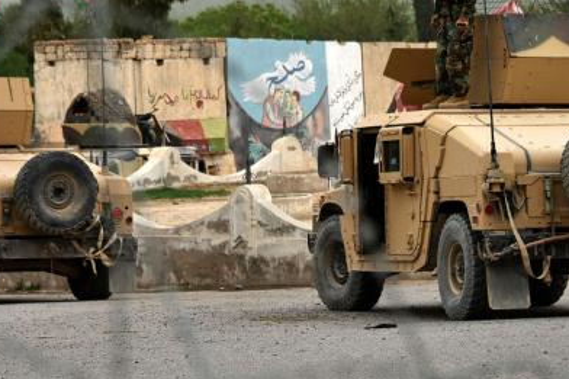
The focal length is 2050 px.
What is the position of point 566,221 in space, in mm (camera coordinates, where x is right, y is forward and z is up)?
(2126, 15522, -239)

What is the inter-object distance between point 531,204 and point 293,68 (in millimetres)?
45514

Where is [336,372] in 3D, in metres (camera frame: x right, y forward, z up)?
(0.29, 11.53, -1.02)

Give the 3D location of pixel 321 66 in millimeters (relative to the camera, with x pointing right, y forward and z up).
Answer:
(1108, 61346, 3688)

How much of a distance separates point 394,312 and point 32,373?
636cm

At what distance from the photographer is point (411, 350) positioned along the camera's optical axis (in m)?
12.8

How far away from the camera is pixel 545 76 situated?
1714 centimetres

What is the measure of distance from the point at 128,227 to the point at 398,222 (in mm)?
4941

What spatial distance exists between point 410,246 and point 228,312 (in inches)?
83.1

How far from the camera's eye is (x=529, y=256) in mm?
15352

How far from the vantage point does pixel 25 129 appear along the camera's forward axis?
75.4ft

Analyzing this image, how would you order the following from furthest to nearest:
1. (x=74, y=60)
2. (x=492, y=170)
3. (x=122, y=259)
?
1. (x=74, y=60)
2. (x=122, y=259)
3. (x=492, y=170)

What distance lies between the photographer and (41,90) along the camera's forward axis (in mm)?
58479

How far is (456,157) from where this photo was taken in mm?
15870

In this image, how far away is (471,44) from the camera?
17.1 m

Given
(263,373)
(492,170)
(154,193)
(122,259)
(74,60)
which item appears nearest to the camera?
(263,373)

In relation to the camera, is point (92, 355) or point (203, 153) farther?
point (203, 153)

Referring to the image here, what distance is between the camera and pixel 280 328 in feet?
50.7

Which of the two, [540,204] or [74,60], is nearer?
[540,204]

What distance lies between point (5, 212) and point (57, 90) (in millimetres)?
38324

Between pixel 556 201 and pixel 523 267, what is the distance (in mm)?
566

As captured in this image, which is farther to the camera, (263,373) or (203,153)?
(203,153)

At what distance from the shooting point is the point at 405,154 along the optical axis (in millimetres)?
16537
